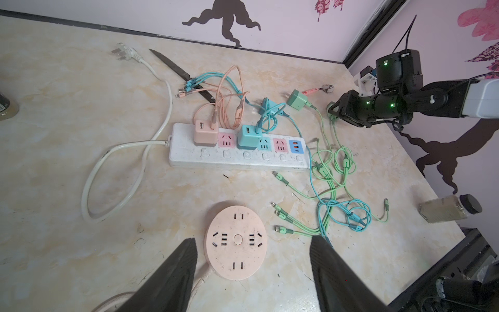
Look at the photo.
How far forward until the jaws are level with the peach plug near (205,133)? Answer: 21.6 cm
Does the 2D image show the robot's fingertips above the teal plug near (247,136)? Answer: No
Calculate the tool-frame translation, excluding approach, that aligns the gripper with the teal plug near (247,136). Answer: 0.7 cm to the left / 3.8 cm down
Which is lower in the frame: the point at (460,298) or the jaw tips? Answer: The point at (460,298)
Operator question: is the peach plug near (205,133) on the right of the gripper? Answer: No
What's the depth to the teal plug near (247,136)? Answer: 32.5 cm
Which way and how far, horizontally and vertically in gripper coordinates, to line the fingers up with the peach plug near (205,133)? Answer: 7.9 cm to the left / 2.4 cm down
